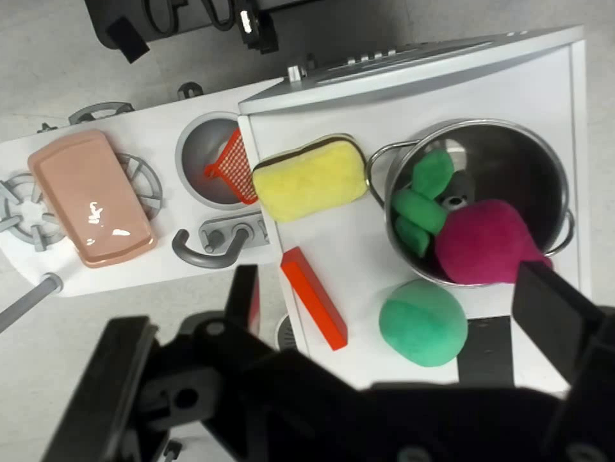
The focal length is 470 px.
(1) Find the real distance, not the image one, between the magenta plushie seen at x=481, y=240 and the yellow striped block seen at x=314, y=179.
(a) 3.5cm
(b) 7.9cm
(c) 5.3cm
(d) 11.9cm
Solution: (d) 11.9cm
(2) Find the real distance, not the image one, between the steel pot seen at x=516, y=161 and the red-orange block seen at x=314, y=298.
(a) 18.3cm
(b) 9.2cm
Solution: (a) 18.3cm
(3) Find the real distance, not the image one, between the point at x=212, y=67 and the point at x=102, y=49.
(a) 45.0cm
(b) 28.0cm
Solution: (b) 28.0cm
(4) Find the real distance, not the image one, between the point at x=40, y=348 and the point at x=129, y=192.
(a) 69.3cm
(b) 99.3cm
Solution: (b) 99.3cm
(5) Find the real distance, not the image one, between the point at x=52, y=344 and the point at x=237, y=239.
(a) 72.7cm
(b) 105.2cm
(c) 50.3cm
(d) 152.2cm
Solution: (b) 105.2cm
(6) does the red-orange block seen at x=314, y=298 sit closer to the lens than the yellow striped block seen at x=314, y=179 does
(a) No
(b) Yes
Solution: (a) No
